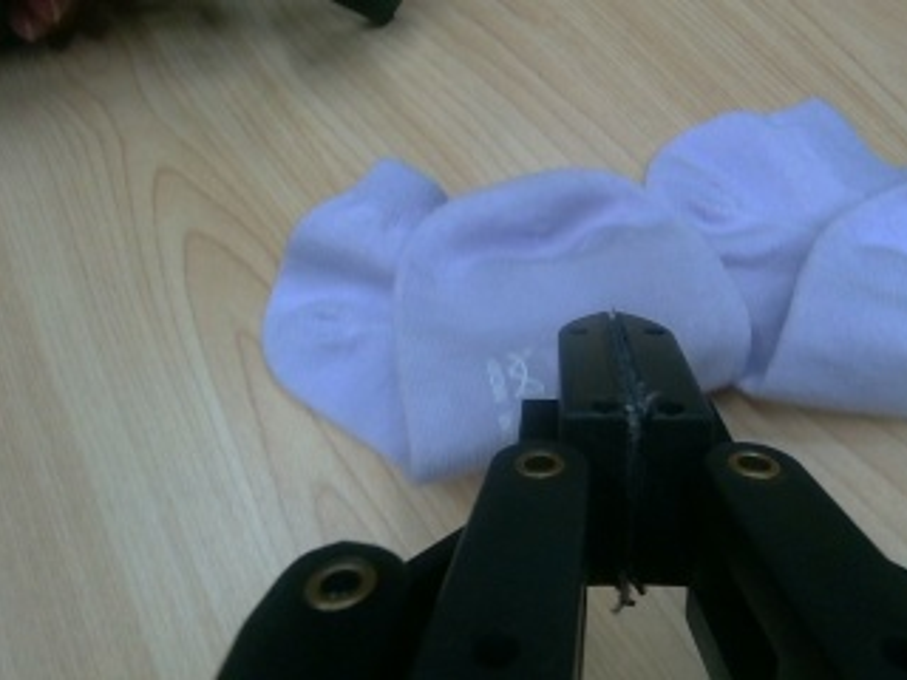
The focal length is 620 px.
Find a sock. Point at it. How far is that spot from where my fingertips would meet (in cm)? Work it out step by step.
Where the fingertips would meet: at (597, 387), depth ≈ 11.2 cm
Sock: at (327, 327), depth ≈ 16.2 cm
Ahead = object depth − fingertip depth = 16.2 − 11.2 = 5.0 cm
Right of the fingertips ≈ -6.7 cm
Down from the fingertips ≈ -1.2 cm
Total distance = √(ahead² + right² + down²) = √(5.0² + (-6.7)² + (-1.2)²) = 8.4 cm
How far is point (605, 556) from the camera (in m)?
0.08
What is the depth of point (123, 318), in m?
0.17
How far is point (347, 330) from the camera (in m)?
0.16
